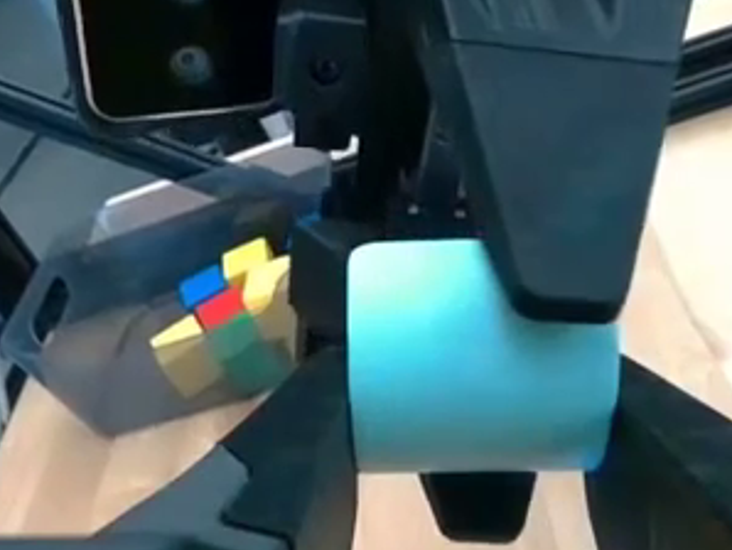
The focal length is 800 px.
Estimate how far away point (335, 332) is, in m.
0.171
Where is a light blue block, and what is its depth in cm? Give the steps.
Location: (480, 384)
Edge pixels: (350, 356), (617, 356)
Apparent span = 617 - 350 = 267 px
Physical span ≈ 2.9 cm
Distance from the camera = focal length * physical span / apparent span = 800 * 2.9 / 267 = 8.7 cm
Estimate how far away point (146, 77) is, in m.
0.160
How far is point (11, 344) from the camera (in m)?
0.436
